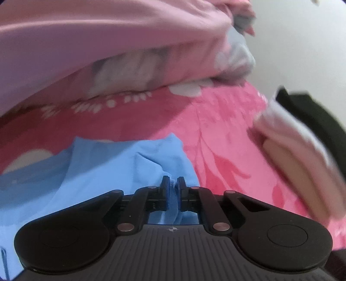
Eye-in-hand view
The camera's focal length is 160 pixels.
Of the pink flowered blanket @ (227, 129) and the garment @ (104, 164), the one in front from the camera's view is the garment.
Compared with the surface at (128, 272), the surface at (243, 99) is farther from the lens by thirty-eight centimetres.
In terms of distance to the camera, between the surface at (104, 33) and the surface at (219, 92) the larger belongs to the surface at (219, 92).
The estimated depth of the pale pink quilt @ (97, 43) from the camera is nine centimetres.
The depth of the surface at (167, 230) is six centimetres.
The surface at (125, 24) sits eight centimetres from the camera.
